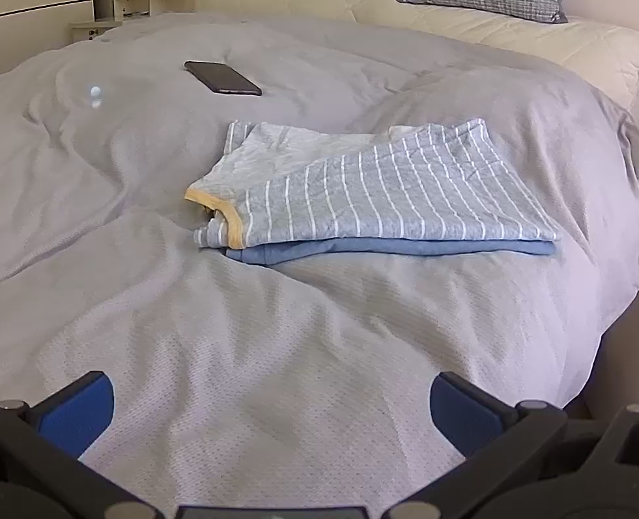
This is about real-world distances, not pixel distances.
Question: how far point 204,480 from point 591,164
A rough figure will do.
Answer: ~63 centimeters.

Question: distance point 234,406 and point 507,84
A rough figure will do.
Answer: ~67 centimeters.

Question: What depth would a depth sensor at the camera report for point 234,406? A rough figure will do.
Answer: ~27 centimeters.

Question: distance point 217,15 and point 107,461
A rough figure will do.
Answer: ~133 centimeters.

Question: does the camera sit more than 40 centimeters from point 507,84
(Y/N)
Answer: Y.

Question: Could you estimate how much farther point 591,164 is from the camera than point 107,461? A rough figure will do.
Answer: ~37 centimeters.

